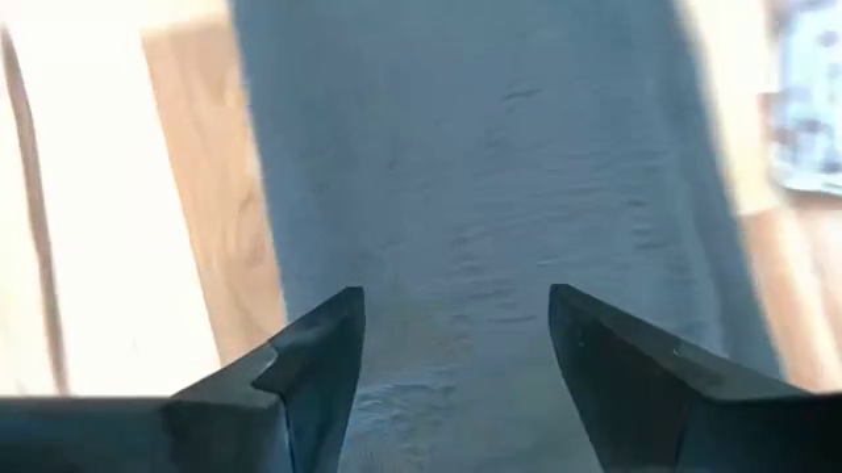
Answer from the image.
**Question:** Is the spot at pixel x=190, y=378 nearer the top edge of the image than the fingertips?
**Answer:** No.

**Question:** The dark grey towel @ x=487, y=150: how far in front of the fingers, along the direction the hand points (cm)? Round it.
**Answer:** 8 cm.

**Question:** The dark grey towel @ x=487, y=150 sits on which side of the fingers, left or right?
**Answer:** Right.

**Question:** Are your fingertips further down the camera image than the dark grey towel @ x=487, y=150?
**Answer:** Yes.

